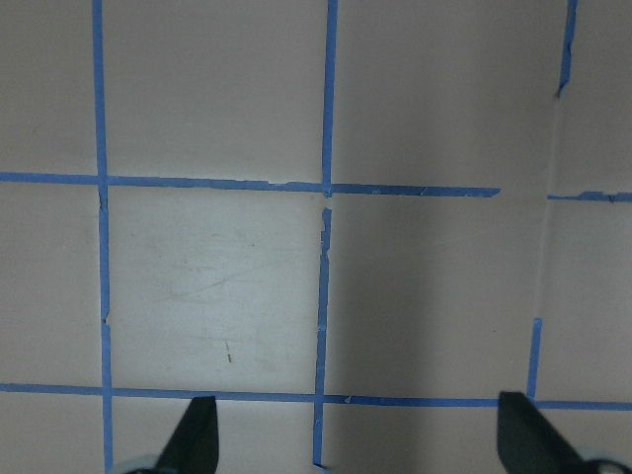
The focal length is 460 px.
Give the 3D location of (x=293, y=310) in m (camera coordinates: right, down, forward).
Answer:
(-0.030, 0.083, 0.508)

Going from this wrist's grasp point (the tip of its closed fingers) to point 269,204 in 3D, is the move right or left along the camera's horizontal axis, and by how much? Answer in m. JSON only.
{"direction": "left", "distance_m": 0.067}

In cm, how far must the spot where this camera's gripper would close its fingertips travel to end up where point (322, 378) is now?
37.3

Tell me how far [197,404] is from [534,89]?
475mm

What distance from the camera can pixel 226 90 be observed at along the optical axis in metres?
0.48

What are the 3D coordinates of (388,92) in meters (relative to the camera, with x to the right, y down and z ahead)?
(0.071, -0.150, 0.477)

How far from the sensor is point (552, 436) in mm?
116

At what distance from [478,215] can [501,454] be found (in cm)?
38.1

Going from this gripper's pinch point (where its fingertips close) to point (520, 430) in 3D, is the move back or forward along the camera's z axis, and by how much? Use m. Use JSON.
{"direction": "back", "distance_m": 0.033}

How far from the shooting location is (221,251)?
499mm

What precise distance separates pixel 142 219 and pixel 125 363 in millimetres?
166

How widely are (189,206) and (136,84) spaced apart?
0.449 feet

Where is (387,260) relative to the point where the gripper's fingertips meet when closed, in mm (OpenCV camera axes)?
(62, -32, 341)

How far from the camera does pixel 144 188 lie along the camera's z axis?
1.606 feet

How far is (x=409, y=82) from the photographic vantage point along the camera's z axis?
0.48 m

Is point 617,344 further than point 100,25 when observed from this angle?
Yes

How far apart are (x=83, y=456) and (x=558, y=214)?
0.60m

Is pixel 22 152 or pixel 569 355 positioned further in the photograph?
pixel 569 355

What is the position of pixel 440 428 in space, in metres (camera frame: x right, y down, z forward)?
(0.139, 0.222, 0.528)

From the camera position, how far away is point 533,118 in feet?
1.58

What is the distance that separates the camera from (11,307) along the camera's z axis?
50.6 centimetres

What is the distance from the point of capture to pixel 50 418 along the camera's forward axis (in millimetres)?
524

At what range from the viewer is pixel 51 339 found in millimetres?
511

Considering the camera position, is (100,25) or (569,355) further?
(569,355)

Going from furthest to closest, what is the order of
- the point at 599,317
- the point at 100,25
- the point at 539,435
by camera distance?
the point at 599,317 → the point at 100,25 → the point at 539,435

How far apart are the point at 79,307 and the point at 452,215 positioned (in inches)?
16.66

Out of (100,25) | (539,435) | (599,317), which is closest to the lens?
(539,435)
